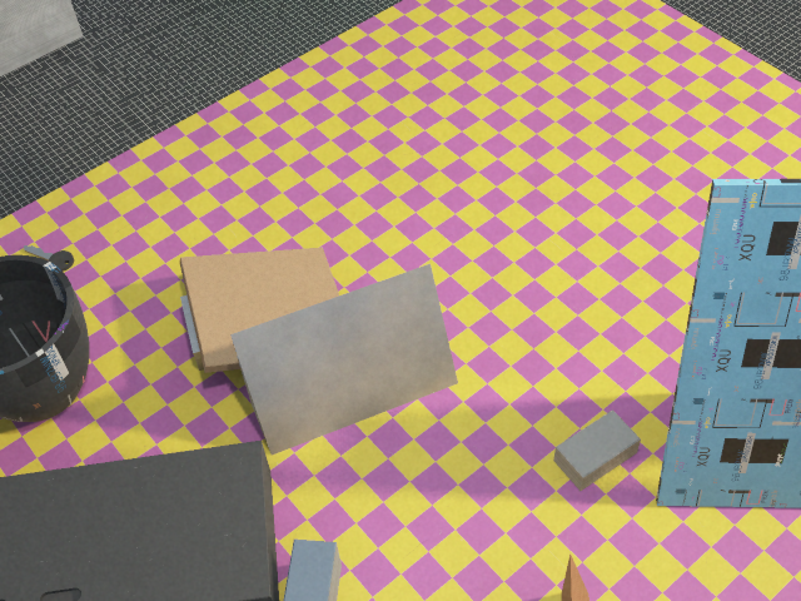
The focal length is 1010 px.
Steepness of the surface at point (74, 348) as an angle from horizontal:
86°
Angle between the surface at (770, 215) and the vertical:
16°
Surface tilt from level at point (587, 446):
0°
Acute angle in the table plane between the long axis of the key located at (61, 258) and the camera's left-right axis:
35°
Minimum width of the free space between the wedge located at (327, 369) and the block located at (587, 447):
85 mm
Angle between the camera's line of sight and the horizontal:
52°
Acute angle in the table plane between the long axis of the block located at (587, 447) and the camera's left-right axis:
34°
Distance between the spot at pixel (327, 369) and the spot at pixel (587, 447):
172 mm
